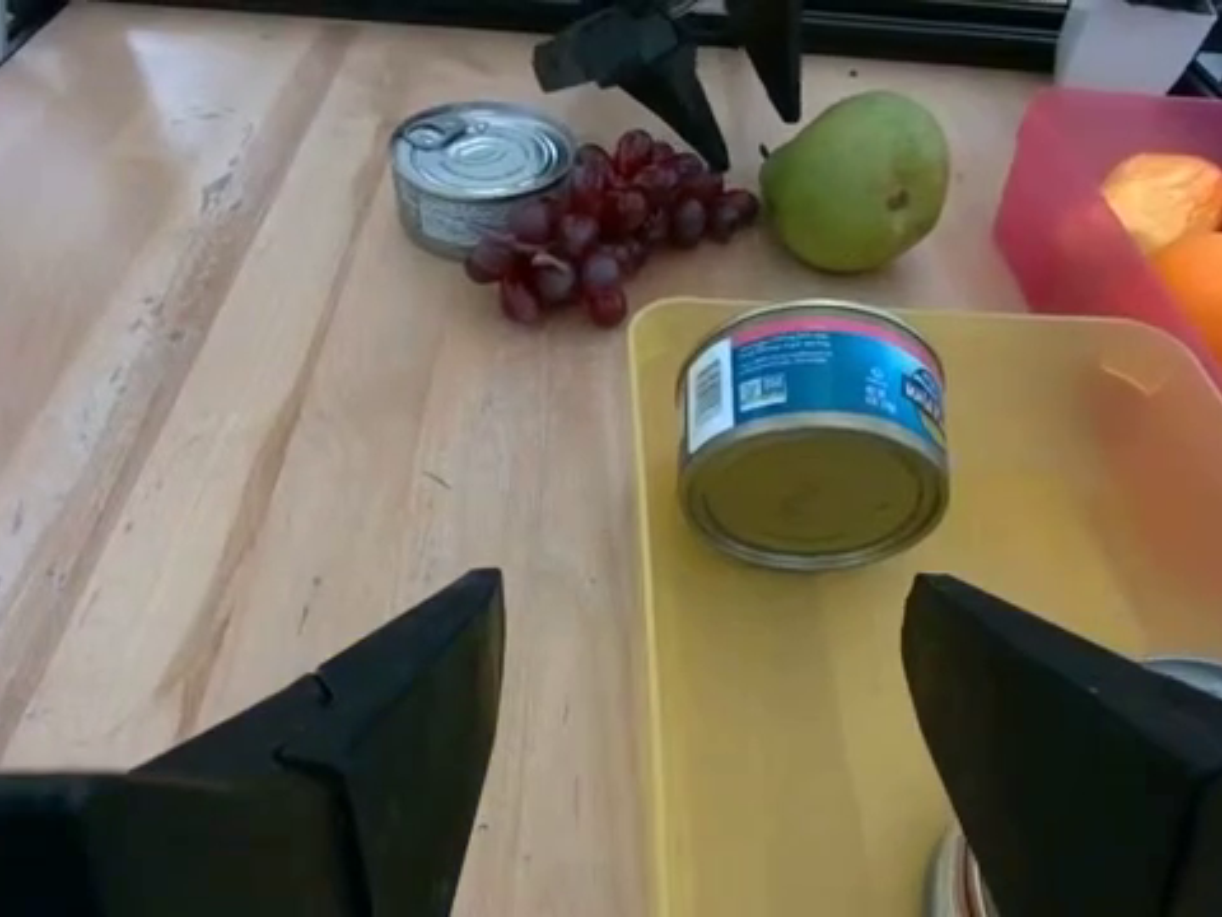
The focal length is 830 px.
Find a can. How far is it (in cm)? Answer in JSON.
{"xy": [810, 383], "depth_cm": 22.5}
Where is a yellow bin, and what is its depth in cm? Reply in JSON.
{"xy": [1121, 523], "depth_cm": 29.1}
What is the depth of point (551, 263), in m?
0.34
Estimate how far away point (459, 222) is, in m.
0.36
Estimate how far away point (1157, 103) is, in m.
0.39
